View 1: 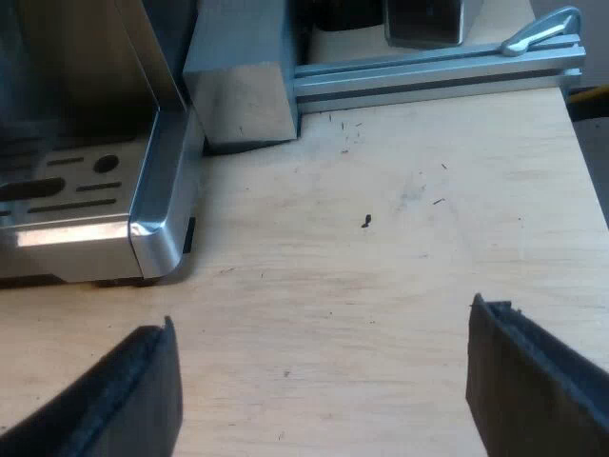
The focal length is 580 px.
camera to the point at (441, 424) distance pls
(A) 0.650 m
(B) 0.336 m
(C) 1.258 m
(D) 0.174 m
(B)
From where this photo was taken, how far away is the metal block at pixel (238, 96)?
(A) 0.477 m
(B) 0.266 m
(A)
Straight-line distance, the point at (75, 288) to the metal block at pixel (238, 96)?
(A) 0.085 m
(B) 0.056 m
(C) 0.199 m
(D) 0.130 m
(C)
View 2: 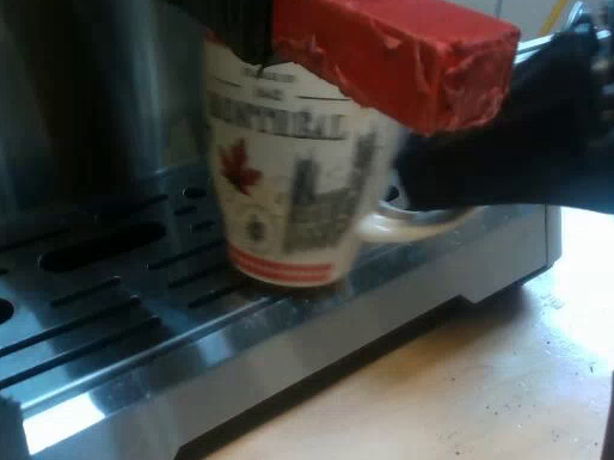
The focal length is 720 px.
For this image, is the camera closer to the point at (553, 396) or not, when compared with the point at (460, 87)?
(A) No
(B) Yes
(A)
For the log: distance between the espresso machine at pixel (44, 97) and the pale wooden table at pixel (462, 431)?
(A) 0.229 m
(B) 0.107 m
(A)
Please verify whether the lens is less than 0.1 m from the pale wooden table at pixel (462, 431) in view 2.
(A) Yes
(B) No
(B)
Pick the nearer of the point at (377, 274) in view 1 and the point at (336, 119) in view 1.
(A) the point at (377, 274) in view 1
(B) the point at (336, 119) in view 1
(A)
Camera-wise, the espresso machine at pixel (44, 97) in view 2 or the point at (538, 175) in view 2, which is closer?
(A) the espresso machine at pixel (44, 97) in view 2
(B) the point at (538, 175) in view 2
(B)
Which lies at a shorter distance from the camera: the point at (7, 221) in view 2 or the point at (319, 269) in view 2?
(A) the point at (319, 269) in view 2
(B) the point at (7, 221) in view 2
(A)
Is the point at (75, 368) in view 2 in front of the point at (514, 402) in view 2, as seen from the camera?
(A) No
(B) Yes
(B)
